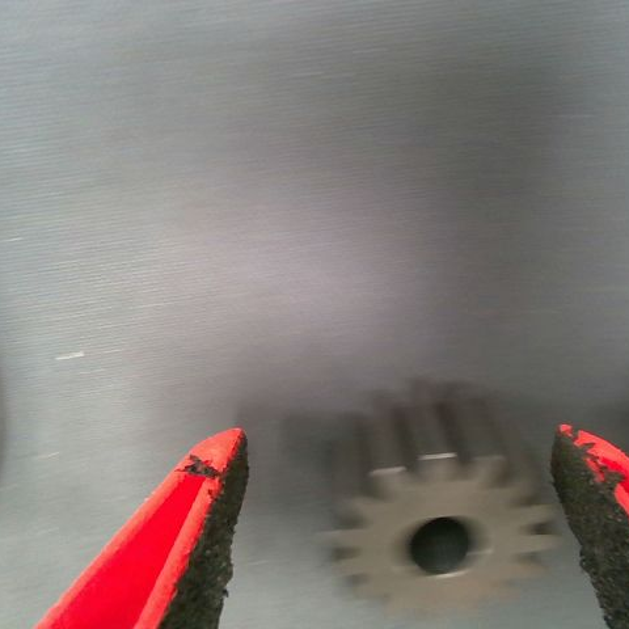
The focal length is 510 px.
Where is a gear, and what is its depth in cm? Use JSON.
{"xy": [444, 518], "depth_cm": 9.8}
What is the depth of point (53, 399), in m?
0.101
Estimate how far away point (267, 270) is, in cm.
9.3
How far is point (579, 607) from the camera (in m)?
0.139
